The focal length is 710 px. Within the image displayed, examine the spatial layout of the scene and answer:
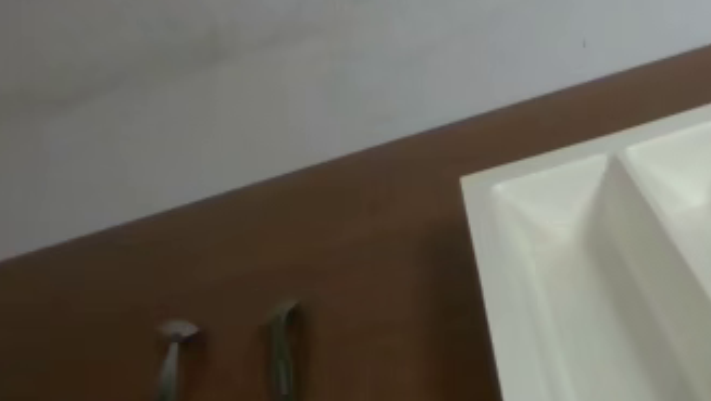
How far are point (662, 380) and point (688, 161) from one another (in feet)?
0.463

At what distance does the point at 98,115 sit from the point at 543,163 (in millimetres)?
416

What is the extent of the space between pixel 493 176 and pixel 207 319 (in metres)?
0.222

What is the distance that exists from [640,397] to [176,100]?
0.472 metres

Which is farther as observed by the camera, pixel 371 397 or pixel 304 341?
pixel 304 341

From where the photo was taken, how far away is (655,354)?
327 mm

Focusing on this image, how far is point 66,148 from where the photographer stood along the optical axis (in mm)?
669

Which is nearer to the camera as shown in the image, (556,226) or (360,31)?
(556,226)

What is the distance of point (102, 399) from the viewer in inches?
18.29

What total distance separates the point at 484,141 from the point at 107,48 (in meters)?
0.324

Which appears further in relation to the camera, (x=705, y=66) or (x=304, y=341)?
(x=705, y=66)

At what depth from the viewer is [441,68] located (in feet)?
2.011

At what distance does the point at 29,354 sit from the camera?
1.796 ft

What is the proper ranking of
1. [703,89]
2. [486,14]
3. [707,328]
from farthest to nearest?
[486,14] → [703,89] → [707,328]

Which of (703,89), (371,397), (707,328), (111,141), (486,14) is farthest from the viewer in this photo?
(111,141)

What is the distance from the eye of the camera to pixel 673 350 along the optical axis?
0.321m

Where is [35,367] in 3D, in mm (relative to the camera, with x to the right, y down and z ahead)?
(-218, 116, 529)

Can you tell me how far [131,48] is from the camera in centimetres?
62.4

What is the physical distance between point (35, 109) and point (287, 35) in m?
0.228

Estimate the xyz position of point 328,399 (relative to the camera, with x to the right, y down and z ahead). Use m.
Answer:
(-0.013, 0.108, 0.389)

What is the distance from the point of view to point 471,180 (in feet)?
1.371

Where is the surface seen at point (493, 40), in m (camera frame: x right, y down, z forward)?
(0.120, -0.139, 0.599)

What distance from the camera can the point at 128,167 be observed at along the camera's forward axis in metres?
0.674
